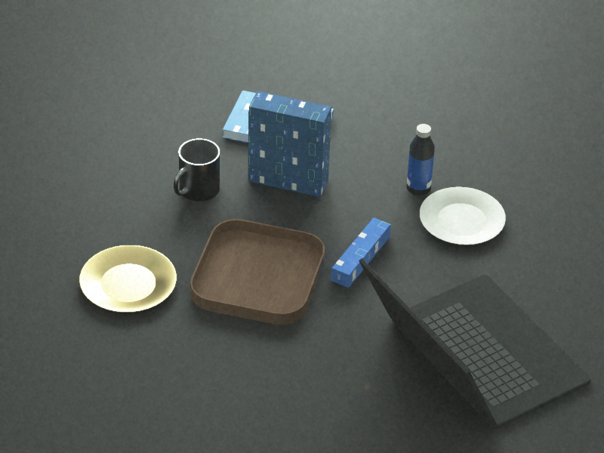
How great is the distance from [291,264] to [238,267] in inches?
4.27

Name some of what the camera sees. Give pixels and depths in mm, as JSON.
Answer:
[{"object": "bottle", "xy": [420, 161], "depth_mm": 4278}]

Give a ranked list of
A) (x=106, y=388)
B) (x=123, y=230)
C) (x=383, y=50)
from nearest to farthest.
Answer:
(x=106, y=388) → (x=123, y=230) → (x=383, y=50)

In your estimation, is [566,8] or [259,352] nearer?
[259,352]

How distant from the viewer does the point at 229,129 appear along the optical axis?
445.0 centimetres

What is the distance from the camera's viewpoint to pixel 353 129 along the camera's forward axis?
449.9cm

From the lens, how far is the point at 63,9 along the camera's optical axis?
4800 mm

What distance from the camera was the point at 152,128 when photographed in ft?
14.709

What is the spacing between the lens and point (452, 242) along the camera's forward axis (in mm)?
4210

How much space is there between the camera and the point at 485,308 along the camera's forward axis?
4.075 metres

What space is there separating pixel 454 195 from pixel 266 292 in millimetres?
496

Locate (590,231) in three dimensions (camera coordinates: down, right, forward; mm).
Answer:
(10, 606, 4271)

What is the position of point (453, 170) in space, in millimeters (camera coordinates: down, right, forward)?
(-122, 328, 4405)

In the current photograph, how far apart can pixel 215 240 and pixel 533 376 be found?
0.733 m

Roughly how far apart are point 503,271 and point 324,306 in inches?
15.16

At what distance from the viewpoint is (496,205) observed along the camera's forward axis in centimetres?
430.1

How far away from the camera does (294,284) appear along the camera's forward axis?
13.535ft

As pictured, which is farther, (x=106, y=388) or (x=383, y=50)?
(x=383, y=50)
